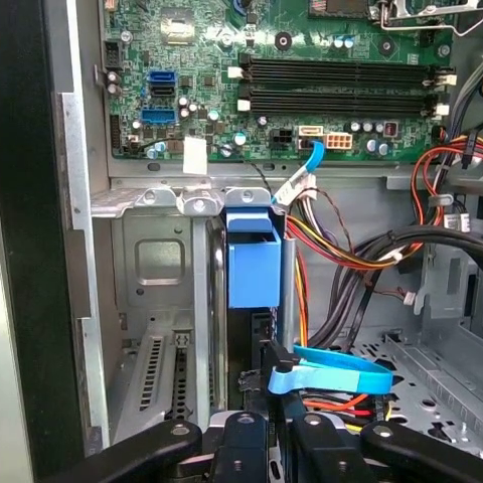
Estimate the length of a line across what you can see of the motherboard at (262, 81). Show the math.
Physical size ≈ 24.6 cm
Opposite edges: (106, 81), (453, 81)
Size in pixels = 453 - 106 = 347 px
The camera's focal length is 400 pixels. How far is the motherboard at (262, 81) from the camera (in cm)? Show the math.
Depth = focal length * physical size / size in pixels = 400 * 24.6 / 347 = 28.4 cm
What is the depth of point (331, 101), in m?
0.290
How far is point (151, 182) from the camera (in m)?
0.296
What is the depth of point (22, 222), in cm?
13.1
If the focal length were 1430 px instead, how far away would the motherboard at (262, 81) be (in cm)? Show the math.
Depth = focal length * physical size / size in pixels = 1430 * 24.6 / 347 = 101.4 cm
